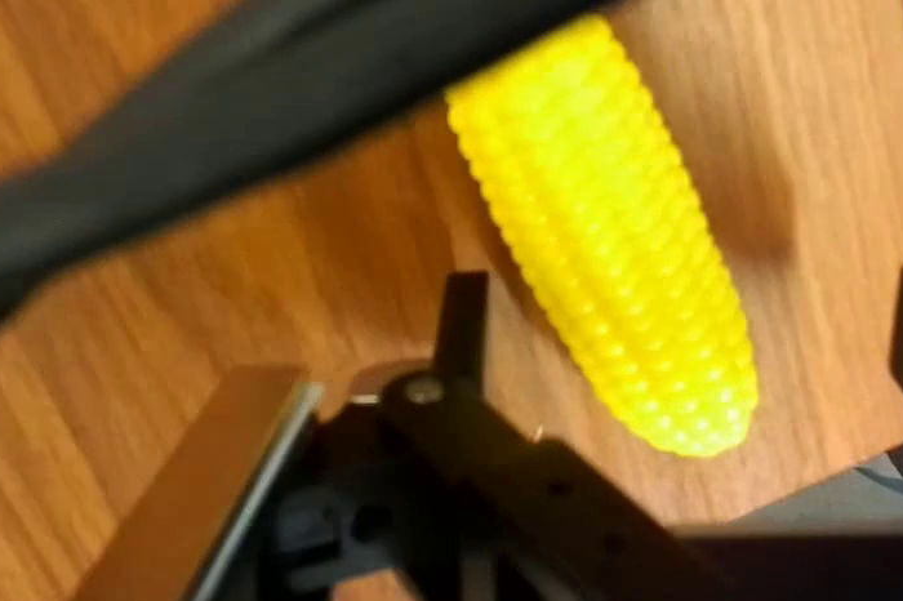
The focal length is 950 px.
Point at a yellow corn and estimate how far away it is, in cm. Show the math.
Position in the image: (554, 118)
Endpoints: (535, 293), (701, 210)
Size in pixels = sqrt((701 - 535)^2 + (293 - 210)^2) = 186 px
Actual size: about 3.2 cm
Distance = focal length * actual size / size in pixels = 950 * 3.2 / 186 = 16.3 cm
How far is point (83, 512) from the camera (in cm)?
16.6
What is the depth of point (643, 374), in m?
0.168
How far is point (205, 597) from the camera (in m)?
0.085
